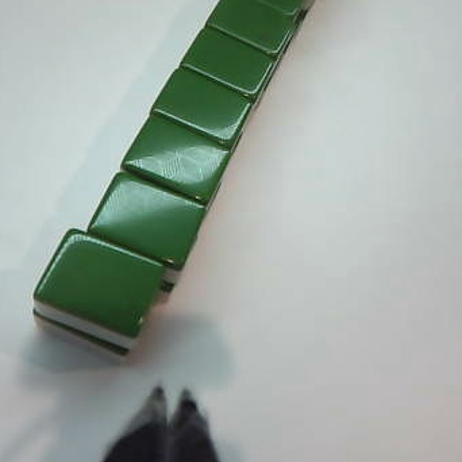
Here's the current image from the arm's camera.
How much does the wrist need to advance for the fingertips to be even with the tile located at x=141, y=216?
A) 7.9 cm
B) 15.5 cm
B
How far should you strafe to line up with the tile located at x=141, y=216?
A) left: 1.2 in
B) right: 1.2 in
A
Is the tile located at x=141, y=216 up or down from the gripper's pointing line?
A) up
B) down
B
